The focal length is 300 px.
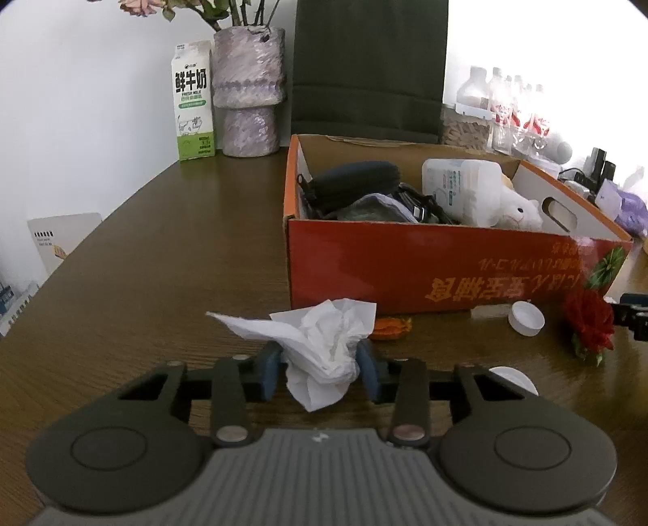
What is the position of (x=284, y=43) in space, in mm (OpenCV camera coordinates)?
(-66, -400, 417)

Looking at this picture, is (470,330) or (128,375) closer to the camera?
(128,375)

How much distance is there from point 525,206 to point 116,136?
2.690 feet

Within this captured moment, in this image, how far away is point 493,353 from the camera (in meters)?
0.17

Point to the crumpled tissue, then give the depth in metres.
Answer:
[324,344], 0.136 metres

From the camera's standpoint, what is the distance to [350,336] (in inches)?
5.63

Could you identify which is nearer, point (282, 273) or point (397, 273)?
point (397, 273)

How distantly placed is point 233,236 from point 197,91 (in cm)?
36.0

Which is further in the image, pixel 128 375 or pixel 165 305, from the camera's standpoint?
pixel 165 305

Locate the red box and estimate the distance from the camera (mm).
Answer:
[425, 267], 172 mm

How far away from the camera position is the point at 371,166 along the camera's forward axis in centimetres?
20.3

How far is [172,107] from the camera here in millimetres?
532

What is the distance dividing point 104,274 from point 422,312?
272 millimetres

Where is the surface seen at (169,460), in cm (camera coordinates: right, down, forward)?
(-3.0, 3.8, 4.6)

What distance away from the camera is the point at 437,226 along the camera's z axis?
15.4cm

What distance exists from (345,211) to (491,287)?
0.377 ft

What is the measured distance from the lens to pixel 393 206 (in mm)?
172

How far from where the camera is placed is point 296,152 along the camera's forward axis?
26.7cm

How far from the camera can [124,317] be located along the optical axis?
0.19m
